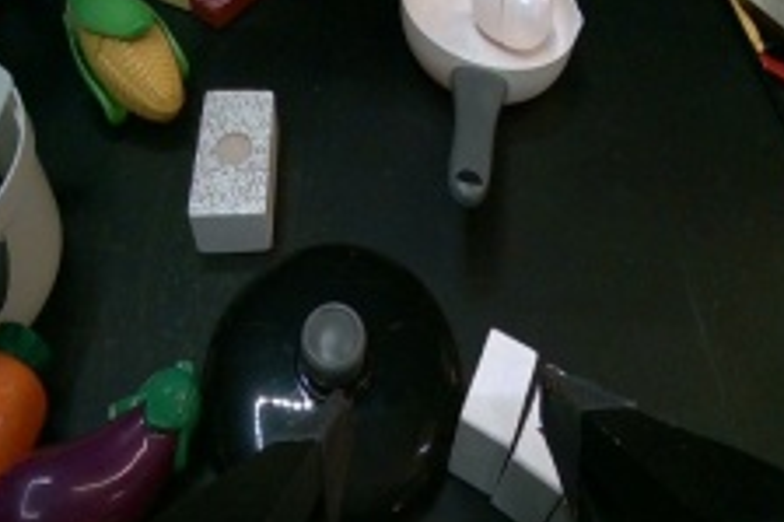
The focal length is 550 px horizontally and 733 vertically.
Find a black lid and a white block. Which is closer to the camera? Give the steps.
Black lid: at (330, 376), depth ≈ 21.4 cm
White block: at (232, 166), depth ≈ 27.1 cm
Depths: 21.4 < 27.1
Answer: black lid
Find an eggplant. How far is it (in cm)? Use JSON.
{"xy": [110, 464], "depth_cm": 18.6}
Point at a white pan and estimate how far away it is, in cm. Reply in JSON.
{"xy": [442, 5], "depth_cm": 37.9}
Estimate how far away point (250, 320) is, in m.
0.23
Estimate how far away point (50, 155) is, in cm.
28.9
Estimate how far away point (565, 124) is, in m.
0.35
